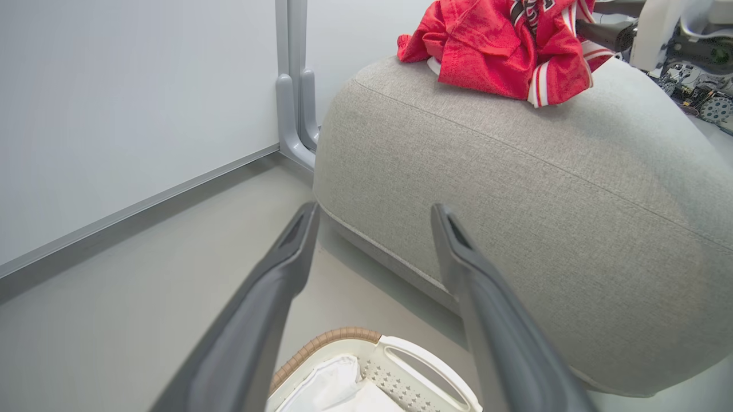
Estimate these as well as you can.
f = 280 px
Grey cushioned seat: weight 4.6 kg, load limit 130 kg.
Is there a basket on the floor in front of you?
Yes, there is.
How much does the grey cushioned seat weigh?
4.6 kg
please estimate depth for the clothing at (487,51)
Around 33 cm.
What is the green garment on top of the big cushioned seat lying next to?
The garment is red, not green; it's beside some robotic-looking parts.
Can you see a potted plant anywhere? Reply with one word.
No
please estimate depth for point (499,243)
Around 33 cm.
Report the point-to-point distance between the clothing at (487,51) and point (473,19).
Around 4 cm.
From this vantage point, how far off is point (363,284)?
Around 50 cm.
